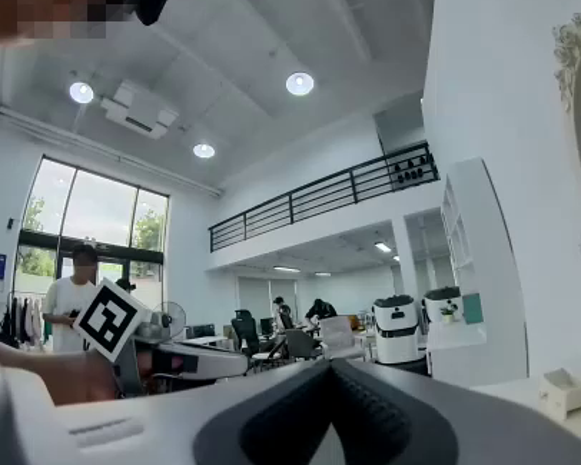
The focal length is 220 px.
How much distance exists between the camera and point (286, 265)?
5.967 m

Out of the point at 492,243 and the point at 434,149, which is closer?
the point at 492,243

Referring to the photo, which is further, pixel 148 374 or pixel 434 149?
pixel 434 149

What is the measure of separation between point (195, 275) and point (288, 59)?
5.668 m

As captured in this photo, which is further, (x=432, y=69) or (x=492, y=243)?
(x=432, y=69)

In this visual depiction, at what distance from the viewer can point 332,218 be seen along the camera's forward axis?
422.8 cm

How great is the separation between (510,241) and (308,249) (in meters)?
4.164

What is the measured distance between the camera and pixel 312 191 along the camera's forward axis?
472.7 cm

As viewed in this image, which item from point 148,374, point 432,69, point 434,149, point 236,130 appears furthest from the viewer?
point 236,130

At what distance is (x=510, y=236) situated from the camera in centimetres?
87.7

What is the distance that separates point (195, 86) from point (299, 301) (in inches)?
236.14

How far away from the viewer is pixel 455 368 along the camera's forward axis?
2.943ft

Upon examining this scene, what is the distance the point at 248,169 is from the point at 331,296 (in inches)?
173.04

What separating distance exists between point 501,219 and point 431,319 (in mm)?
1631

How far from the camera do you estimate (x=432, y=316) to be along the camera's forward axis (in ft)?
6.695

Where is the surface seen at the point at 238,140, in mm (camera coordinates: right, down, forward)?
(-1440, -2454, 5731)

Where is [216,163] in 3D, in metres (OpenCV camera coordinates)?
(-2.218, -2.044, 6.410)

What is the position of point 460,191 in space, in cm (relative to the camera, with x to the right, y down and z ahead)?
(107.6, -29.6, 113.1)

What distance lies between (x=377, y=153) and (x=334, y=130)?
1340 mm

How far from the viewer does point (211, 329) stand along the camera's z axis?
5.012 metres

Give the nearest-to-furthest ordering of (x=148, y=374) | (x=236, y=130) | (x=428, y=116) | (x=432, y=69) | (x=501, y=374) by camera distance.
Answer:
(x=148, y=374) < (x=501, y=374) < (x=432, y=69) < (x=428, y=116) < (x=236, y=130)

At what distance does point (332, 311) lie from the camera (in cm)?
401.1

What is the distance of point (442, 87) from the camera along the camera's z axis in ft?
4.641
